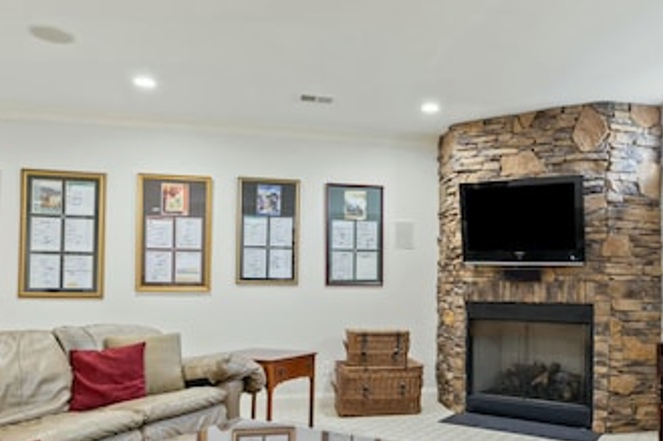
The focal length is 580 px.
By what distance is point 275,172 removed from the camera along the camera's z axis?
5.43 m

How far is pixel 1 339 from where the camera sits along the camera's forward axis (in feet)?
11.3

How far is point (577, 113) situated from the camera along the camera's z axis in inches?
172

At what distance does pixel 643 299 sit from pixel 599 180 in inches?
38.3

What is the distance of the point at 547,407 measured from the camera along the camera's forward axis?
431cm

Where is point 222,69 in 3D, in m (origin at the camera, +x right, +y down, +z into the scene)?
(-0.68, -0.98, 4.11)

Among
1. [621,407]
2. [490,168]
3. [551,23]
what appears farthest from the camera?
[490,168]

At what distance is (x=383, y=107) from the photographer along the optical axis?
4.71m

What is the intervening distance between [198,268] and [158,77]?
5.49ft

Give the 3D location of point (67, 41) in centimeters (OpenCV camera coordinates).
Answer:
(-150, -103, 382)

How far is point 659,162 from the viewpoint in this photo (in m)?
4.20

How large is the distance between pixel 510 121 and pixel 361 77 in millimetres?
1423

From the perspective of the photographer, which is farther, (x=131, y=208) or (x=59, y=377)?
(x=131, y=208)

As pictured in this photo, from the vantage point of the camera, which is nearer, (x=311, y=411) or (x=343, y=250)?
(x=311, y=411)

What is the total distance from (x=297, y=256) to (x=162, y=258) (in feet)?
3.71

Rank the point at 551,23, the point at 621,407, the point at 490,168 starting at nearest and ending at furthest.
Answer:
the point at 551,23 → the point at 621,407 → the point at 490,168

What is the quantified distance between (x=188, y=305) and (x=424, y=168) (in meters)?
2.46

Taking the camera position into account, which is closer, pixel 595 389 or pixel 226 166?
pixel 595 389

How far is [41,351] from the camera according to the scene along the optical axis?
3494 millimetres

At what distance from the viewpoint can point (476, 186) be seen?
4.69 meters

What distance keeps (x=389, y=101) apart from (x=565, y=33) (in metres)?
1.60

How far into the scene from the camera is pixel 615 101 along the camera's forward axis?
4.24 m

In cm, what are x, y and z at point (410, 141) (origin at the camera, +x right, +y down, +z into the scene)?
(77, -73, 553)
